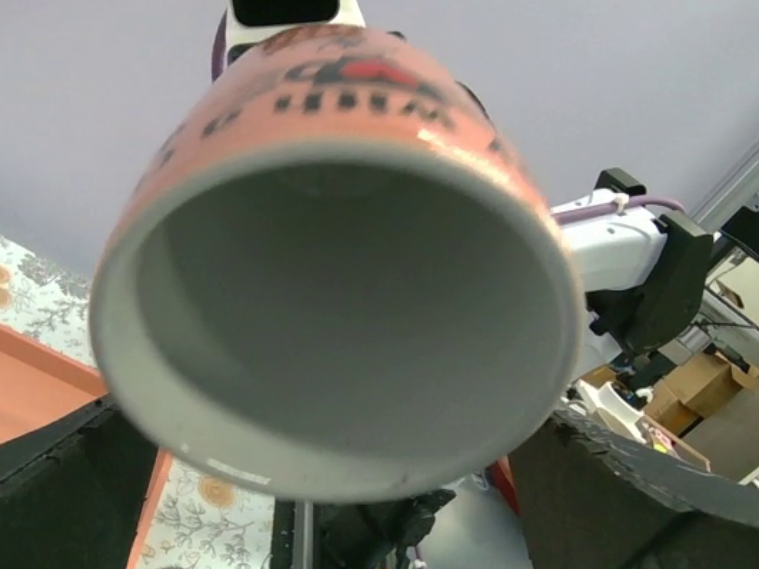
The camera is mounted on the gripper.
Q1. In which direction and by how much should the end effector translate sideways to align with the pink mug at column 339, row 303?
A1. right: 0.3 cm

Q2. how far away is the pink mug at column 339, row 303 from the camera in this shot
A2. 12.0 cm

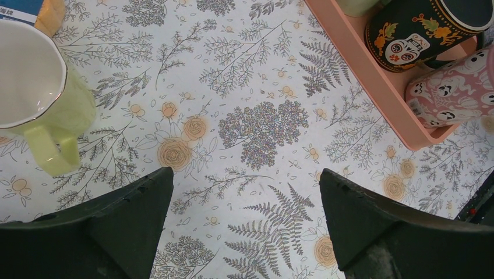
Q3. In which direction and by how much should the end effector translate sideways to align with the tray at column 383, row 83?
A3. right: 20.2 cm

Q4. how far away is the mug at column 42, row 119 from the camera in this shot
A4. 18.1 cm

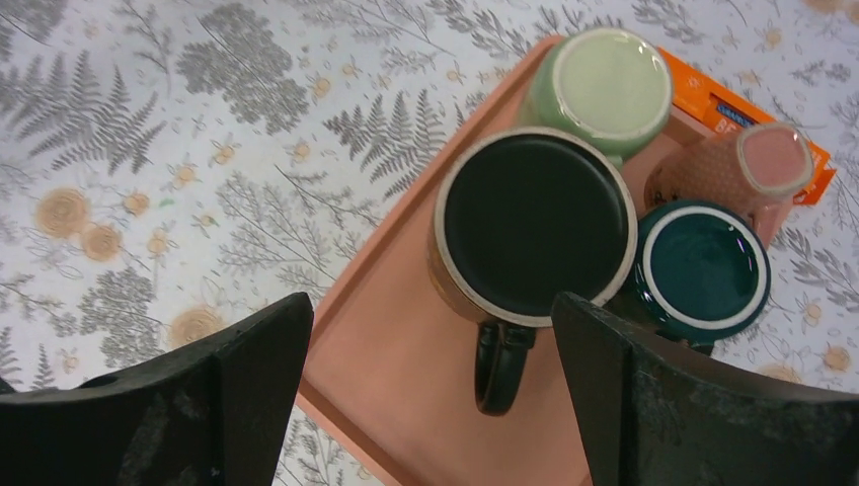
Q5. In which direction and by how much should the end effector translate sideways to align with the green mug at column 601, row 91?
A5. right: 9.8 cm

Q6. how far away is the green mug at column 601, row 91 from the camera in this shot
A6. 25.4 cm

